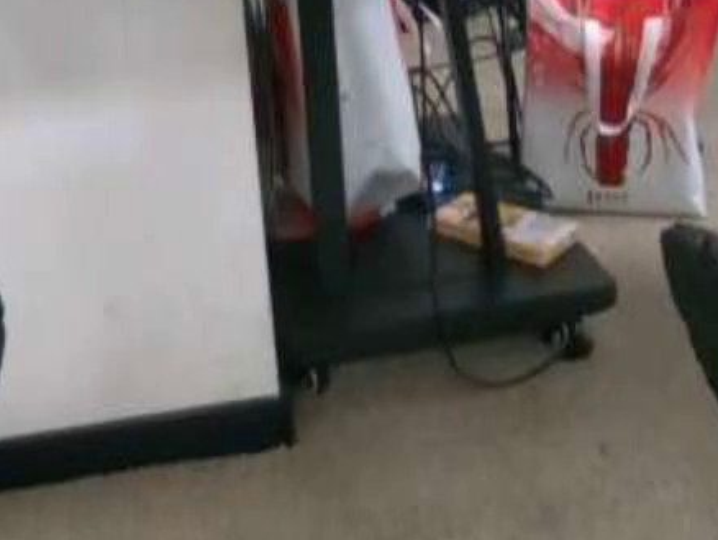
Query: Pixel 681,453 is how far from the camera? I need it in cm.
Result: 88.3 cm
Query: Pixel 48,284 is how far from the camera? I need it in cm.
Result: 82.8 cm
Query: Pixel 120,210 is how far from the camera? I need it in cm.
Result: 82.0 cm
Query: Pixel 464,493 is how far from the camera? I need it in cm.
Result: 84.6 cm
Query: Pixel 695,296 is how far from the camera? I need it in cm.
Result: 11.7 cm
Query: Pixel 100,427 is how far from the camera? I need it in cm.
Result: 88.4 cm
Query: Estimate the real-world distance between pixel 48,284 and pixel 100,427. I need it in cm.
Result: 14.0 cm
